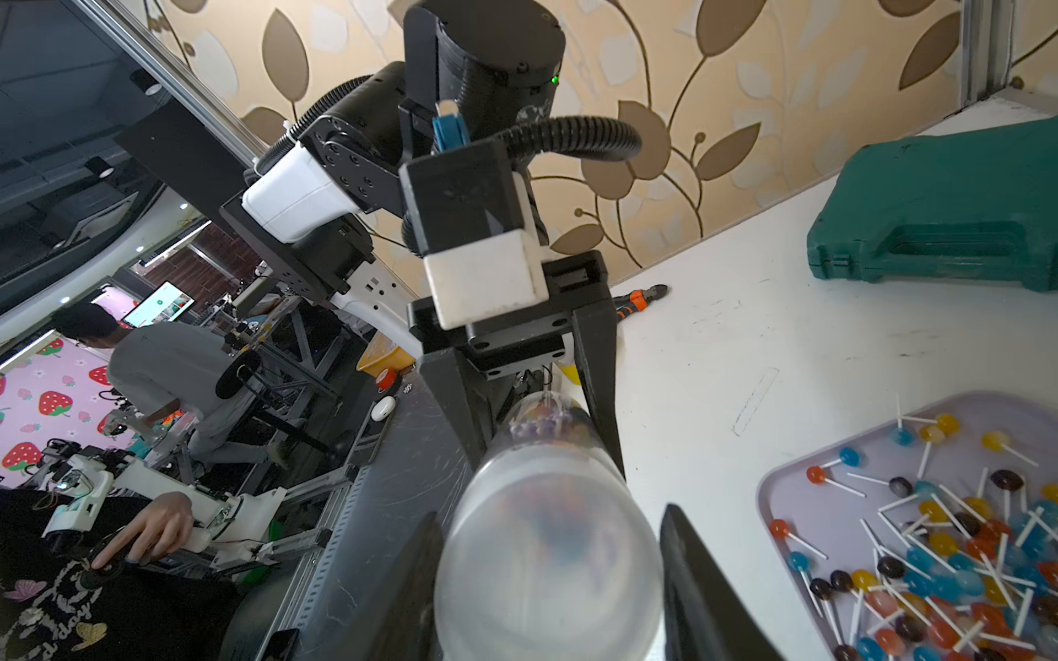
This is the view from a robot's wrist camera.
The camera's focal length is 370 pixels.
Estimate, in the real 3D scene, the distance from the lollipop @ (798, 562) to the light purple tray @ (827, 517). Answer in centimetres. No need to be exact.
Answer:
5 centimetres
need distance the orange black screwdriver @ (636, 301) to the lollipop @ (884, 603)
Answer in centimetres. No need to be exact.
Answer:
43 centimetres
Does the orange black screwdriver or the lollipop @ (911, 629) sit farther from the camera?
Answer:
the orange black screwdriver
